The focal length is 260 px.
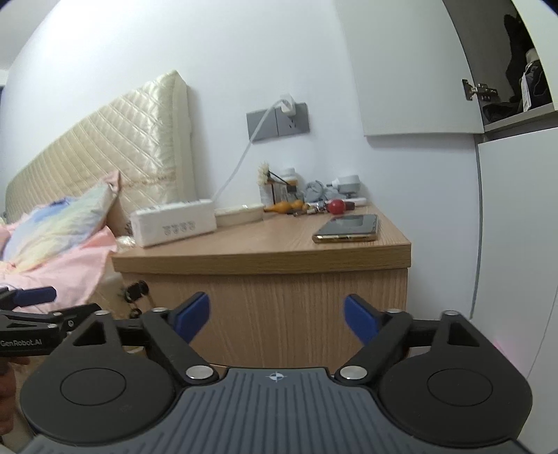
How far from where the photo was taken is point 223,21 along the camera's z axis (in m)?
0.619

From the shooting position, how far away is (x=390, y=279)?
24.2cm

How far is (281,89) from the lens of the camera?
2.089ft

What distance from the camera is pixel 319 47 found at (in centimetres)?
58.0

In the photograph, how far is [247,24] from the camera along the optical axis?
1.993ft

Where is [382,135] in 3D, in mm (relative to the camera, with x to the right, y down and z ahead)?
(264, -254, 592)

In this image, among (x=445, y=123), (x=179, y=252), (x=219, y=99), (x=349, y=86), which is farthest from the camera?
(x=219, y=99)

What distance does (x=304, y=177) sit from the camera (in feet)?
2.209

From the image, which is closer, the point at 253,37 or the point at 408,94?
the point at 408,94

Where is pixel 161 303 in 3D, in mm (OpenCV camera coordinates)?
(-162, 95, 330)

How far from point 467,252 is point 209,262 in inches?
26.62

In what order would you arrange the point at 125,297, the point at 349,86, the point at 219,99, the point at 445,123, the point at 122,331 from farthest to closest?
the point at 219,99 > the point at 349,86 > the point at 445,123 > the point at 125,297 > the point at 122,331

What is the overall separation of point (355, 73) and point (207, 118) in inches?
17.45

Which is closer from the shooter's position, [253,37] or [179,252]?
[179,252]

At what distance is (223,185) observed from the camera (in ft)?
2.424

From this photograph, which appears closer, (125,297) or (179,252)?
(179,252)

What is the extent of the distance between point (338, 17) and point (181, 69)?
1.699ft

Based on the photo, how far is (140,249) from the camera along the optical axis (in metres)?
0.363

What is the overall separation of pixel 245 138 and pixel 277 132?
92 mm

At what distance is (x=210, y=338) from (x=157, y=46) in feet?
3.176

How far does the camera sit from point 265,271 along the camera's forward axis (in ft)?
0.881

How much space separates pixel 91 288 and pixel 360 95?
724 mm

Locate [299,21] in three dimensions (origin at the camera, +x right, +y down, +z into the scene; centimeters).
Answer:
(6.2, -62.2, 57.0)
